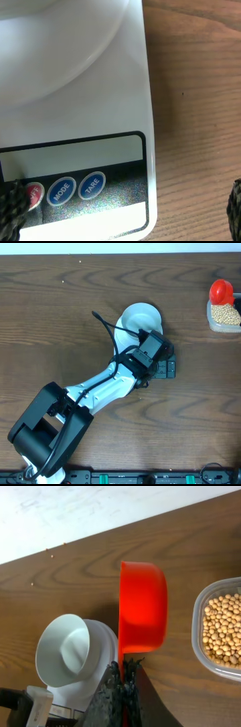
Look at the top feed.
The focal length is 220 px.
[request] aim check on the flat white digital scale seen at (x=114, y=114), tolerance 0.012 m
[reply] No.
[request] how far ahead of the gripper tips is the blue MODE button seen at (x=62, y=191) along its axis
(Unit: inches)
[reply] 0.2
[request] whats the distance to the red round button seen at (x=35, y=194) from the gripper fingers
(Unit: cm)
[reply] 4.2
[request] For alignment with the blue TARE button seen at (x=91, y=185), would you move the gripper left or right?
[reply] left
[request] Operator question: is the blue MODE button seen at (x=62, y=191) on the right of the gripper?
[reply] No.
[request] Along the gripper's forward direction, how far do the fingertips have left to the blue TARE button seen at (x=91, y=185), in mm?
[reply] 10
